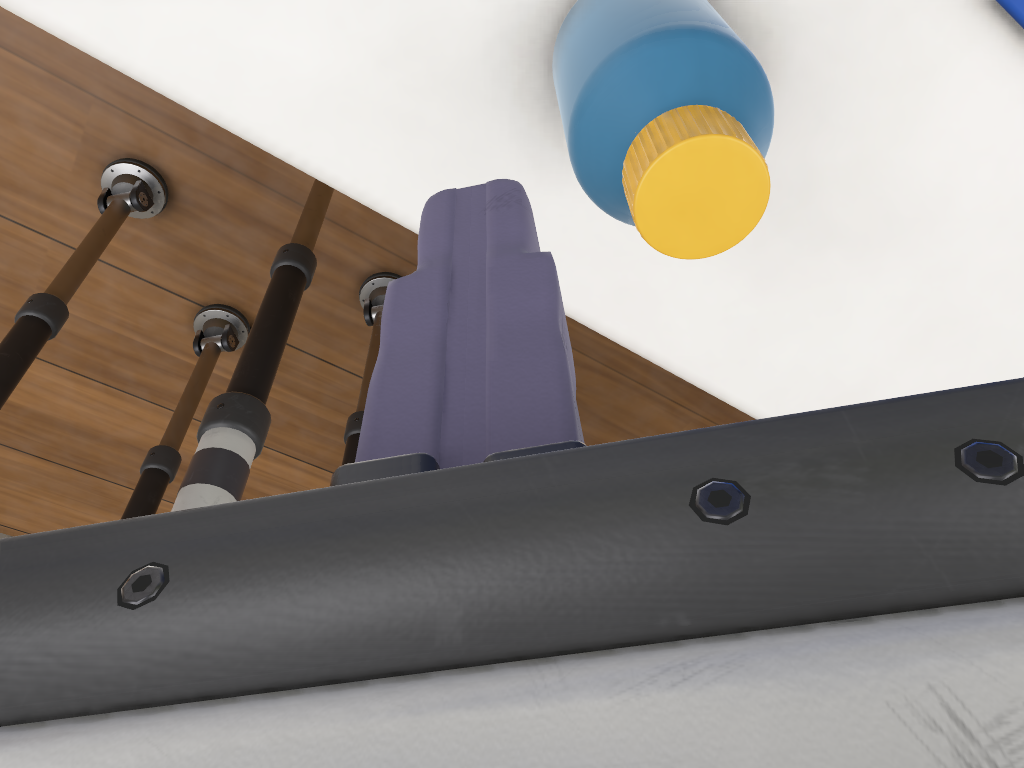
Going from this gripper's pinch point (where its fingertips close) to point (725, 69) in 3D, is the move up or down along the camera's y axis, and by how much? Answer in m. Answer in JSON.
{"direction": "up", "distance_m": 0.079}

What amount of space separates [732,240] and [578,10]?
14.4 centimetres

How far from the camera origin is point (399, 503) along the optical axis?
6.7cm

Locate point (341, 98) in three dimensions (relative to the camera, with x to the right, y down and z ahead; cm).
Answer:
(-8.5, -14.2, 37.1)

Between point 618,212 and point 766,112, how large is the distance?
0.211 feet

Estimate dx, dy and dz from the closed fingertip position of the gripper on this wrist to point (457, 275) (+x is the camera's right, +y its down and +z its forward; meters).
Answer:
(-0.003, 0.014, -0.030)

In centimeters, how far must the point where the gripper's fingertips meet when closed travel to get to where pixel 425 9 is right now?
24.5

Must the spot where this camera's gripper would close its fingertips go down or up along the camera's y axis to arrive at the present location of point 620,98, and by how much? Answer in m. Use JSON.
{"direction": "up", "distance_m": 0.071}

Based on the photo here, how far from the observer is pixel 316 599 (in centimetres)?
6.1

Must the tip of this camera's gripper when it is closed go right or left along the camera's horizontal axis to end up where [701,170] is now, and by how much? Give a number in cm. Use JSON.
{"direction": "right", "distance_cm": 6.7}

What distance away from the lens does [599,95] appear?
27.1 centimetres

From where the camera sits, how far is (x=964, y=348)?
488 mm

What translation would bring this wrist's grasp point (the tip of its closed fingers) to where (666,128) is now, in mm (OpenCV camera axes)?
(57, -54, 97)

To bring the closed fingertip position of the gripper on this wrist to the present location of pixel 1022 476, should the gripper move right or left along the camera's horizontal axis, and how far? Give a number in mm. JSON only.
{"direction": "right", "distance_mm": 44}

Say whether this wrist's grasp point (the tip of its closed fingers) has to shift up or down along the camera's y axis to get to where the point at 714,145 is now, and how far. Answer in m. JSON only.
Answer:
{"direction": "up", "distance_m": 0.045}

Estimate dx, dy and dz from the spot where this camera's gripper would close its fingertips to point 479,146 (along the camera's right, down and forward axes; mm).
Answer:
(-11, -93, 240)

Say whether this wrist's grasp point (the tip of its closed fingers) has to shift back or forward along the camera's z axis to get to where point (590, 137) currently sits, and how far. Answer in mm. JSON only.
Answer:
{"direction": "forward", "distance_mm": 128}

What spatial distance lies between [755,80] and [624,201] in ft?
0.203

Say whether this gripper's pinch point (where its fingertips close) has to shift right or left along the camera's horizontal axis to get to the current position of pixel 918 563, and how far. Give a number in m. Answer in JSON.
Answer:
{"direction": "right", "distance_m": 0.035}

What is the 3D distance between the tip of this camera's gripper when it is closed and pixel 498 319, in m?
0.048
